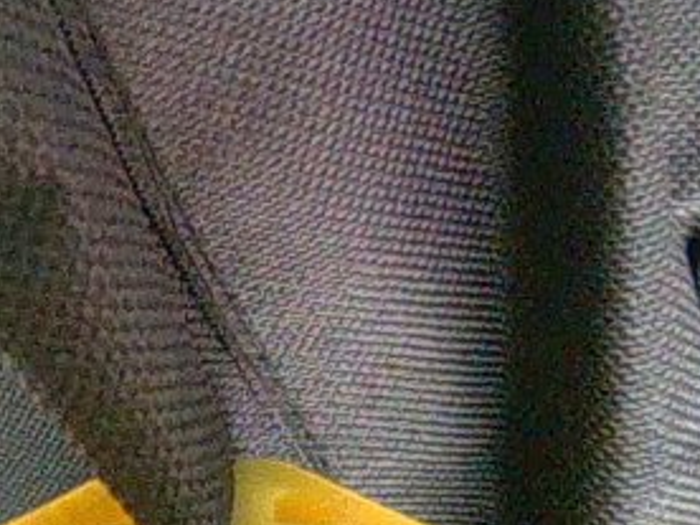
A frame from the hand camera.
Prompt: I'm trying to tell which is farther from the camera, point (158, 417) or point (323, 138). Answer in a sentence.
Response: I think point (323, 138).

Prompt: Estimate the real-world distance between point (158, 417) and point (389, 318). Tell me briefly.
Response: About 0.041 meters apart.

Prompt: Measure how far point (62, 389) and point (323, 138) are from each other. Tell me briefly.
Response: ~0.041 meters

Prompt: Need depth of point (62, 389) from the camera. Tell me briefly.
Response: Close to 0.068 meters.

Prompt: please estimate depth for point (556, 219)
Answer in a sentence.
Response: It's roughly 0.108 meters from the lens.

Prompt: Point (29, 318) is how far from point (262, 298)? Tell me briefly.
Response: About 0.038 meters.

Prompt: nearer the camera? point (389, 318) or point (29, 318)
Tell me briefly.
Response: Going with point (29, 318).

